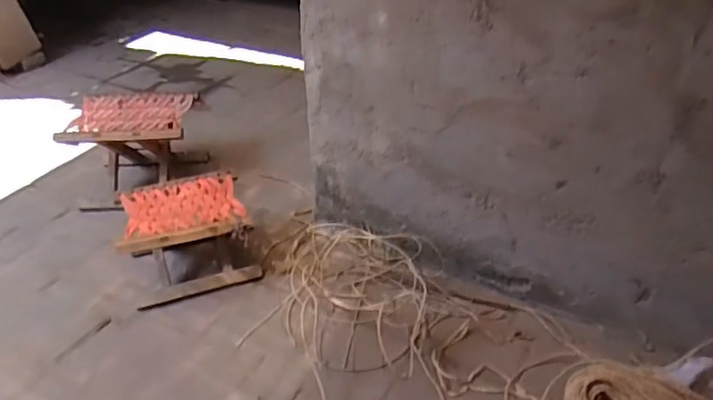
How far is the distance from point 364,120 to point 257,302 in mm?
469

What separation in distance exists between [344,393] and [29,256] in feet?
2.933

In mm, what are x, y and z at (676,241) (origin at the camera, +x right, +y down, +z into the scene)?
(600, 78, 1075)

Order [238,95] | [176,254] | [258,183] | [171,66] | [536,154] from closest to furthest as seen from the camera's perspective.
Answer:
1. [536,154]
2. [176,254]
3. [258,183]
4. [238,95]
5. [171,66]

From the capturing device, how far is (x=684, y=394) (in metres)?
0.974

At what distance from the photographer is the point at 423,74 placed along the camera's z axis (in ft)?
3.673

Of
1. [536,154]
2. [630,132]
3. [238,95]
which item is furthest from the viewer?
[238,95]

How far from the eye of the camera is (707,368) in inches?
43.27

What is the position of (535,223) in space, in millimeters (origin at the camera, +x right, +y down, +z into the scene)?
(372, 49, 1194)

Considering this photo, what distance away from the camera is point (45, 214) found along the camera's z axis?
5.154ft

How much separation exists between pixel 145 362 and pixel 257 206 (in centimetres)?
53.4

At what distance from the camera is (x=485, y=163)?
115.3 centimetres

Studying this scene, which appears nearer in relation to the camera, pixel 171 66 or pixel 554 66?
pixel 554 66

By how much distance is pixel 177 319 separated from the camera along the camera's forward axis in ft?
4.080

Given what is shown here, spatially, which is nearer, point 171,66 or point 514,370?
point 514,370

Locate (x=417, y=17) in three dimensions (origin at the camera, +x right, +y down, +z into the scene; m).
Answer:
(0.112, -0.336, 1.056)

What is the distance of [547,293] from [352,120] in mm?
571

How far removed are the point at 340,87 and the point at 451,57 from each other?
0.266 metres

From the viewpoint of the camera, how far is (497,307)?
1.305 metres

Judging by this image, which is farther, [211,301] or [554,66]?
[211,301]

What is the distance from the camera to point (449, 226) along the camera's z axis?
130.1cm

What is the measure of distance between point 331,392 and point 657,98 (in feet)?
2.498

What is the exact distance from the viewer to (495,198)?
1203mm
